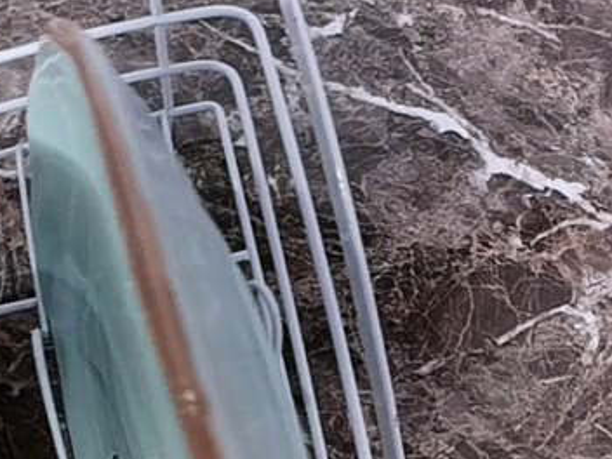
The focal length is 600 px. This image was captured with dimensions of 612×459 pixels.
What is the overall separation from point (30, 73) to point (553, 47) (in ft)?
0.843

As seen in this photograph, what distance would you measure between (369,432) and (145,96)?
17.1cm

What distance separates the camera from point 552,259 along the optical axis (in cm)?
26.2

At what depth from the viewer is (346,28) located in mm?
268

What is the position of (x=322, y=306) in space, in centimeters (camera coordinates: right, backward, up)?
(0.7, -24.2, -3.1)

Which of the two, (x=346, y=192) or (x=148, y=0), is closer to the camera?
(x=346, y=192)

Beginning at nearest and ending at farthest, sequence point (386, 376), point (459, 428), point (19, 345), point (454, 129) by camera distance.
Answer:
1. point (386, 376)
2. point (19, 345)
3. point (459, 428)
4. point (454, 129)

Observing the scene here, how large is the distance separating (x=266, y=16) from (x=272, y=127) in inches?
2.18

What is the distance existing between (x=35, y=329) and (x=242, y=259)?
0.090 m

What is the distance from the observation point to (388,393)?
123 mm

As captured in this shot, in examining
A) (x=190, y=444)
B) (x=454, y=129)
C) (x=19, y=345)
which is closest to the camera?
(x=190, y=444)

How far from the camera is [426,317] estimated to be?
248 millimetres

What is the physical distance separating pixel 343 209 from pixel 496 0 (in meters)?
0.212

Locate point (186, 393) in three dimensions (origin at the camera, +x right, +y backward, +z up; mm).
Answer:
(-16, -75, -22)

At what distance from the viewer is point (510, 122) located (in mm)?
271

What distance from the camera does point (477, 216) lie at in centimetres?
26.0

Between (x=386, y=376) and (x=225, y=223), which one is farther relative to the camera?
(x=225, y=223)

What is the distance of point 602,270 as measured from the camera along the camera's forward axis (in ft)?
0.870

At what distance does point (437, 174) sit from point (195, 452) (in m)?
0.208

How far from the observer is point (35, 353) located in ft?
0.723

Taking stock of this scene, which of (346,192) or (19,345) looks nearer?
(346,192)

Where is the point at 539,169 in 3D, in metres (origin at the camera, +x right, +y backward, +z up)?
(0.111, -0.269, 0.029)

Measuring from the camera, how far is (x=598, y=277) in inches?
10.40
